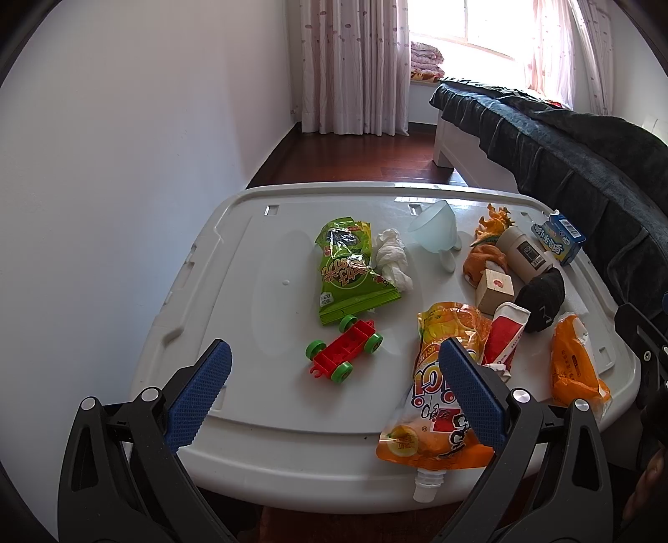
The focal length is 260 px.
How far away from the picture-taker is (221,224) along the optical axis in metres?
0.365

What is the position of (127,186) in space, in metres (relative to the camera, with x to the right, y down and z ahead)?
(-0.431, -0.174, 0.376)

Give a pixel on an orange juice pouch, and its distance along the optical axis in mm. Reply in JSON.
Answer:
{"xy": [443, 396], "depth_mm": 148}

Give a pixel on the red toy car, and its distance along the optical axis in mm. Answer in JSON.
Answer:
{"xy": [344, 349], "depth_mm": 211}

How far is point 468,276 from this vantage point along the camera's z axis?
27.9 centimetres

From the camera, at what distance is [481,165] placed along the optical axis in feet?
2.656

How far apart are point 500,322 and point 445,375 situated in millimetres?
145

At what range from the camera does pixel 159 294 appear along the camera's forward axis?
50.9 centimetres

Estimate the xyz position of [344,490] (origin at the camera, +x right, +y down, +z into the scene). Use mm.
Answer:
(6, 158, 135)

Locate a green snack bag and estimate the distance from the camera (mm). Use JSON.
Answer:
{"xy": [346, 272], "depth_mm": 243}

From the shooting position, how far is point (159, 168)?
470 mm

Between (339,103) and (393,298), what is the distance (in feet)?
5.842

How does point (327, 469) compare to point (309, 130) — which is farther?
point (309, 130)

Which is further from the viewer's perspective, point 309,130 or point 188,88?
point 309,130

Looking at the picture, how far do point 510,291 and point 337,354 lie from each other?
7.48 inches

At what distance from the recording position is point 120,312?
0.379m

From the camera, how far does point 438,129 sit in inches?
47.18

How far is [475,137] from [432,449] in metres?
1.047

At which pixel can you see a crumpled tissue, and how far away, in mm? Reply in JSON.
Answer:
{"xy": [393, 259], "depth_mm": 268}

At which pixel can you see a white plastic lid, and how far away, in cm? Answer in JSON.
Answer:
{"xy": [259, 435], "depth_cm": 16.9}

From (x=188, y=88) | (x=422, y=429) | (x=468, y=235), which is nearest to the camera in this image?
(x=422, y=429)

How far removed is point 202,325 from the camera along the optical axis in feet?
0.795
